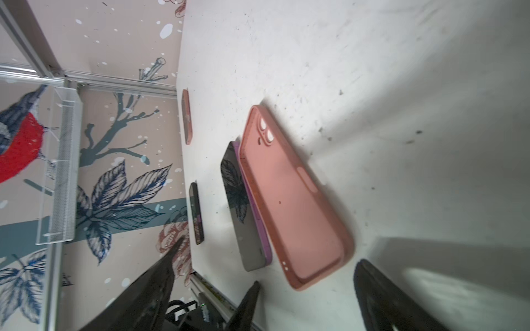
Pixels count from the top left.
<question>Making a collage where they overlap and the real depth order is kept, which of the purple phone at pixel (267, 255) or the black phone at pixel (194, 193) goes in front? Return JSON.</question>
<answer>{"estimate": "the purple phone"}</answer>
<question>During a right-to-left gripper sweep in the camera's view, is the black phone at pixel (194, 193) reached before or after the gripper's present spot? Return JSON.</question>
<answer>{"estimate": "after"}</answer>
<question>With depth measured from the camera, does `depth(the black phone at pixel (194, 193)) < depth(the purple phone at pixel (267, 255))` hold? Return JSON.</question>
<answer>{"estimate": "no"}</answer>
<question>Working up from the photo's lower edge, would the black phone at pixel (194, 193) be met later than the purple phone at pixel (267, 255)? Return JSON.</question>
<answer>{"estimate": "yes"}</answer>
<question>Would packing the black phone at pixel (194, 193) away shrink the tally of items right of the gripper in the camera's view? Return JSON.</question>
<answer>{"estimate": "no"}</answer>
